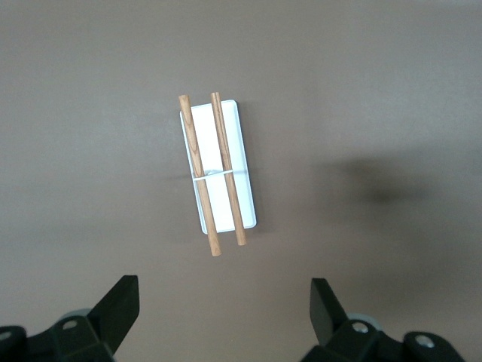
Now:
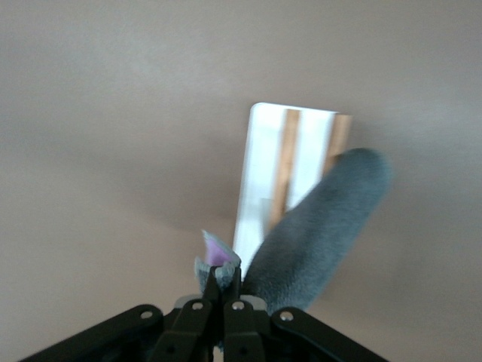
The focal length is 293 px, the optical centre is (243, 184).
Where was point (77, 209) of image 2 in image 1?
[87, 217]
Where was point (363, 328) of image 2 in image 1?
[309, 245]
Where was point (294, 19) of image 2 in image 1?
[187, 56]
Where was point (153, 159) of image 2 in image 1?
[128, 167]
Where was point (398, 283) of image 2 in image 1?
[318, 203]
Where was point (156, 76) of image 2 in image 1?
[116, 114]
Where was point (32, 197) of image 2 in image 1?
[56, 218]
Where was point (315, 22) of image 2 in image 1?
[199, 54]
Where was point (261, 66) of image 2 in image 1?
[176, 89]
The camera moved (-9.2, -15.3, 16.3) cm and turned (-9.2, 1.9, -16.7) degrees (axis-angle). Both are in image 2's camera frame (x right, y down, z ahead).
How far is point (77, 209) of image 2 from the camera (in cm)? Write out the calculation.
Match in image 1: (87, 217)
Lens distortion: small
Corrected for the turn = (87, 217) rotated by (9.2, -1.9, 16.7) degrees = (77, 122)
Parallax in y = 122 - 209 = -87 px
Pixels from centre = 122 - 184 = -62 px
Depth = (focal length × move down - pixels from centre × move ahead) / parallax = (293 × (-15.3) - (-62) × 16.3) / (-87) = (-4482.9 - (-1010.6)) / (-87) = -3472.3 / (-87) = 39.9 cm
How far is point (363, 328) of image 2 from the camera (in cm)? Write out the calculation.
Match in image 1: (309, 245)
Lens distortion: small
Corrected for the turn = (309, 245) rotated by (9.2, -1.9, 16.7) degrees = (285, 212)
Parallax in y = 212 - 328 = -116 px
Pixels from centre = 212 - 184 = 28 px
Depth = (focal length × move down - pixels from centre × move ahead) / parallax = (293 × (-15.3) - 28 × 16.3) / (-116) = (-4482.9 - 456.4) / (-116) = -4939.3 / (-116) = 42.6 cm
